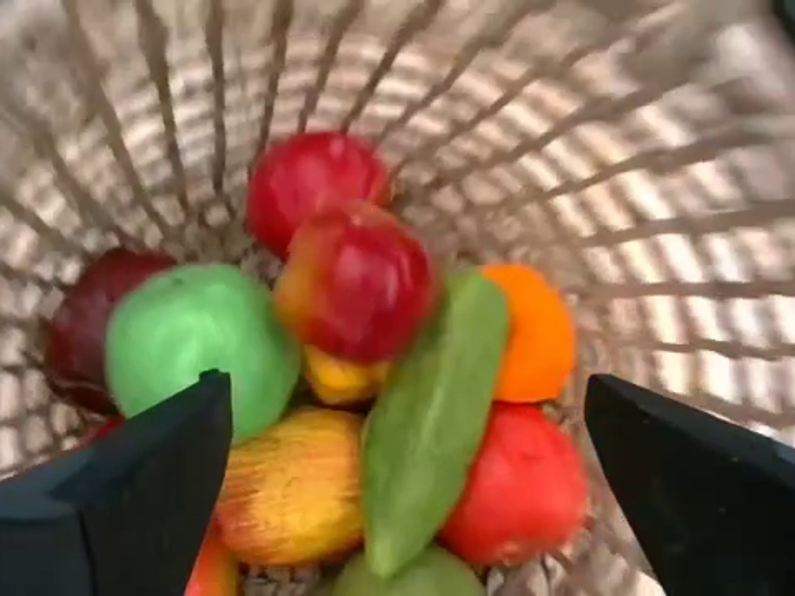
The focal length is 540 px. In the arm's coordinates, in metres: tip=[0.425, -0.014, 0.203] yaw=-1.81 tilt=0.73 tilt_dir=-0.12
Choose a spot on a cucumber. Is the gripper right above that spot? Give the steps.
Cucumber: pixel (424, 421)
Spot straight below the gripper: (421, 444)
Gap right in the picture ≈ 0.001 m
Gap up in the picture ≈ 0.008 m
Picture right, in the arm's axes = (cos(yaw), sin(yaw)) = (cos(-1.81), sin(-1.81)) = (-0.237, -0.972)
Picture up, in the arm's axes = (-sin(yaw), cos(yaw)) = (0.972, -0.237)
Move = gap right × picture right + gap up × picture up = 0.001 × (-0.237, -0.972) + 0.008 × (0.972, -0.237) = (0.008, -0.003) m
New position = tip + move = (0.425, -0.014) + (0.008, -0.003) = (0.433, -0.017) m
Distance to move = √(0.008² + (-0.003)²) = 0.009 m
Lined up (within 0.02 m)? 0.009 < 0.02, so yes
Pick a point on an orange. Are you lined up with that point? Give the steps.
Orange: pixel (537, 331)
Spot straight below the gripper: (421, 444)
Gap right in the picture ≈ 0.055 m
Gap up in the picture ≈ 0.056 m
Picture right, in the arm's axes = (cos(yaw), sin(yaw)) = (cos(-1.81), sin(-1.81)) = (-0.237, -0.972)
Picture up, in the arm's axes = (-sin(yaw), cos(yaw)) = (0.972, -0.237)
Move = gap right × picture right + gap up × picture up = 0.055 × (-0.237, -0.972) + 0.056 × (0.972, -0.237) = (0.041, -0.067) m
New position = tip + move = (0.425, -0.014) + (0.041, -0.067) = (0.466, -0.081) m
Distance to move = √(0.041² + (-0.067)²) = 0.079 m
Lined up (within 0.02 m)? 0.079 ≥ 0.02, so no
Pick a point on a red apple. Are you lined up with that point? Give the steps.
Red apple: pixel (356, 283)
Spot straight below the gripper: (421, 444)
Gap right in the picture ≈ -0.021 m
Gap up in the picture ≈ 0.051 m
Picture right, in the arm's axes = (cos(yaw), sin(yaw)) = (cos(-1.81), sin(-1.81)) = (-0.237, -0.972)
Picture up, in the arm's axes = (-sin(yaw), cos(yaw)) = (0.972, -0.237)
Move = gap right × picture right + gap up × picture up = -0.021 × (-0.237, -0.972) + 0.051 × (0.972, -0.237) = (0.055, 0.008) m
New position = tip + move = (0.425, -0.014) + (0.055, 0.008) = (0.480, -0.006) m
Distance to move = √(0.055² + 0.008²) = 0.056 m
Lined up (within 0.02 m)? 0.056 ≥ 0.02, so no
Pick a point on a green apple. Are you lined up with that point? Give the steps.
Green apple: pixel (196, 341)
Spot straight below the gripper: (421, 444)
Gap right in the picture ≈ -0.087 m
Gap up in the picture ≈ 0.039 m
Picture right, in the arm's axes = (cos(yaw), sin(yaw)) = (cos(-1.81), sin(-1.81)) = (-0.237, -0.972)
Picture up, in the arm's axes = (-sin(yaw), cos(yaw)) = (0.972, -0.237)
Move = gap right × picture right + gap up × picture up = -0.087 × (-0.237, -0.972) + 0.039 × (0.972, -0.237) = (0.059, 0.075) m
New position = tip + move = (0.425, -0.014) + (0.059, 0.075) = (0.484, 0.061) m
Distance to move = √(0.059² + 0.075²) = 0.095 m
Lined up (within 0.02 m)? 0.095 ≥ 0.02, so no
